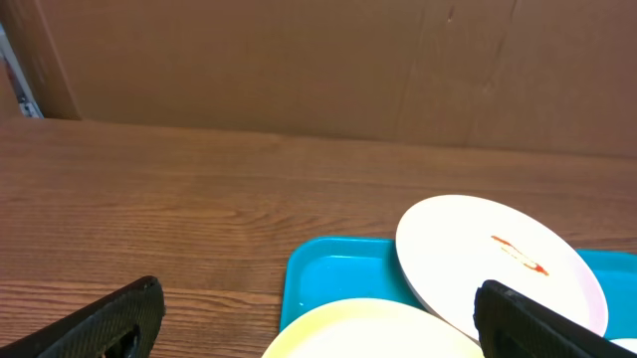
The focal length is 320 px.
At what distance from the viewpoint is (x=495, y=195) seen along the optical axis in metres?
0.466

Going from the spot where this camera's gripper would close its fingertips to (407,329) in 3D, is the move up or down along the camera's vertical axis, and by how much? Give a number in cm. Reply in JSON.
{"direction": "down", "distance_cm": 8.5}

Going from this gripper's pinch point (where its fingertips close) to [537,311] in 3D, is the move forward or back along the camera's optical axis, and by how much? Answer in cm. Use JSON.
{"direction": "back", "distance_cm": 2.3}

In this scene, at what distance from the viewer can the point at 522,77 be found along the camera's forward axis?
0.554 metres

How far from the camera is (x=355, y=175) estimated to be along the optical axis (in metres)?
0.489

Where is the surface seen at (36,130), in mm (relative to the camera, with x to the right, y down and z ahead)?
(-491, -85, 553)

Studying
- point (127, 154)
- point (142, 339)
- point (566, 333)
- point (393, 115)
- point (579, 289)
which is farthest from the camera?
point (393, 115)

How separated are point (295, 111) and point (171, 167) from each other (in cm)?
23.2

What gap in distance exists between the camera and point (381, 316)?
257 millimetres

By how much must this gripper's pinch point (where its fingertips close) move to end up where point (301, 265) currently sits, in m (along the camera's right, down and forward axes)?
(-0.018, 0.051, 0.226)

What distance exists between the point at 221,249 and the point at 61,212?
0.670ft

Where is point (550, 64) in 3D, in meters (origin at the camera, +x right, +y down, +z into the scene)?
(0.392, -0.197, 0.543)

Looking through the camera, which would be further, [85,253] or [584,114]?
[584,114]

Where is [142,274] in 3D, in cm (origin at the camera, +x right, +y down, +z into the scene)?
(-16.8, 9.0, 30.5)

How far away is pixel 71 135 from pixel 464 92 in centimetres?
68.3

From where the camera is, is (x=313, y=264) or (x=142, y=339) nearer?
(x=142, y=339)

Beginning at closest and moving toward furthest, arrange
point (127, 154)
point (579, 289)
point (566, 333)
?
point (566, 333)
point (579, 289)
point (127, 154)

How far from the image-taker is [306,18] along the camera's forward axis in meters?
0.503

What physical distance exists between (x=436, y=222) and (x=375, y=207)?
0.085 meters

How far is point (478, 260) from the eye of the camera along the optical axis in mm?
338

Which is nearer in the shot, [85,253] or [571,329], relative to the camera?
[571,329]

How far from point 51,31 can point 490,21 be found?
27.68 inches

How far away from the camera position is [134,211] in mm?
384

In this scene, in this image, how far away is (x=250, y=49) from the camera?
0.530 meters

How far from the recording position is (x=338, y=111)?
1.925 ft

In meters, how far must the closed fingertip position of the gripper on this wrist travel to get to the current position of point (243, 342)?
0.194

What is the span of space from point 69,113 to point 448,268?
2.258 ft
